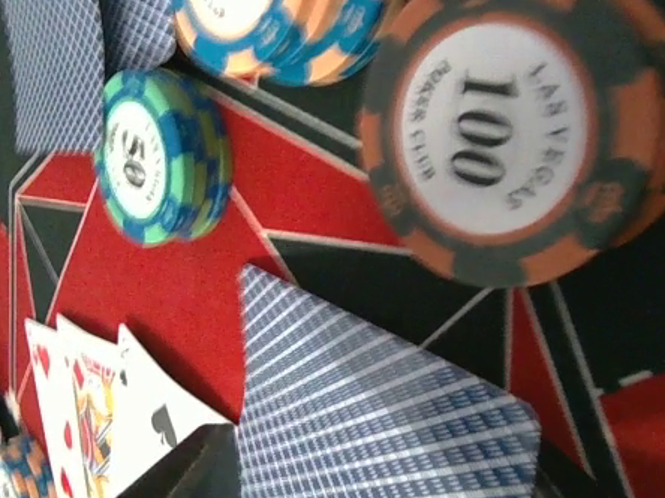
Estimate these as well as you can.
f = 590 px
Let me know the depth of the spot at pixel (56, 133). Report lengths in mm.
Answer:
171mm.
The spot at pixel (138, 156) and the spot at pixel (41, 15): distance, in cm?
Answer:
7.3cm.
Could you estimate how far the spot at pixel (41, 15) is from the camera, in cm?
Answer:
17.3cm.
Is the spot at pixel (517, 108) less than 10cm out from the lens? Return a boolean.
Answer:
True
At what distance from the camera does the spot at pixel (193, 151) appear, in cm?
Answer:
12.5cm.
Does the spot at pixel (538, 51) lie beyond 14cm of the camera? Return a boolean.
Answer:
False
